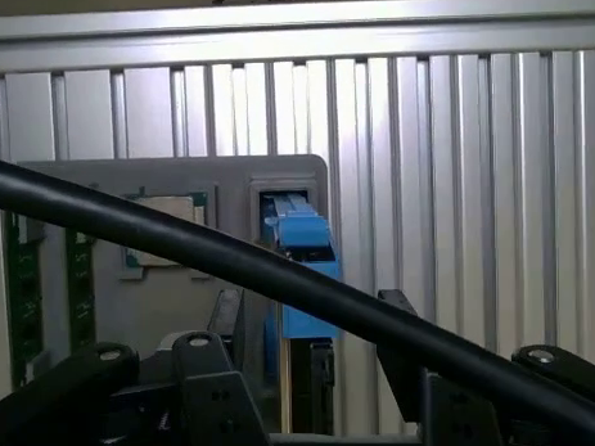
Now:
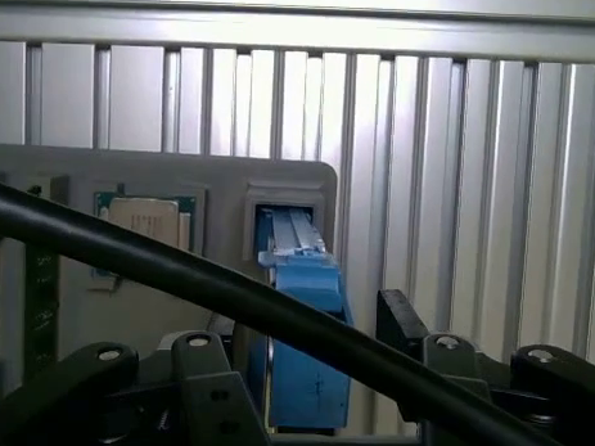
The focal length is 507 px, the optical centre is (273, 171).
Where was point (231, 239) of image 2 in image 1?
[240, 227]
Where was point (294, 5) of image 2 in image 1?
[278, 23]
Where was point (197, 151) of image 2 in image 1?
[204, 154]
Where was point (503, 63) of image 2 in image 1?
[461, 57]
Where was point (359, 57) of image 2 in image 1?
[337, 62]
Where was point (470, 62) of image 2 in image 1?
[434, 59]
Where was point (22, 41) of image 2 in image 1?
[47, 72]
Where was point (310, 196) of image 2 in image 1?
[304, 182]
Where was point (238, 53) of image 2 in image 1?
[233, 67]
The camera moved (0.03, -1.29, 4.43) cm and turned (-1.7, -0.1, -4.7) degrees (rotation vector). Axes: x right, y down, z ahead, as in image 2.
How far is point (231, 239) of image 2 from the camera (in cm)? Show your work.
Same point in image 1: (240, 227)
Lens distortion: small
Corrected for the turn = (240, 227) rotated by (1.7, 0.1, 4.7) degrees = (237, 209)
Disparity in y = 209 - 239 = -30 px
Pixels from centre = 209 - 171 = 38 px
Depth = (focal length * move down - pixels from centre * move ahead) / disparity = (507 * (-1.29) - 38 * 4.43) / (-30) = (-654.03 - 168.34) / (-30) = -822.37 / (-30) = 27.4 cm
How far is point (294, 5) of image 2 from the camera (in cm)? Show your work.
Same point in image 1: (278, 23)
Lens distortion: small
Corrected for the turn = (278, 23) rotated by (1.7, 0.1, 4.7) degrees = (292, 7)
Disparity in x = 292 - 294 = -2 px, too small to triangulate
Estimated depth ≈ 28.1 cm
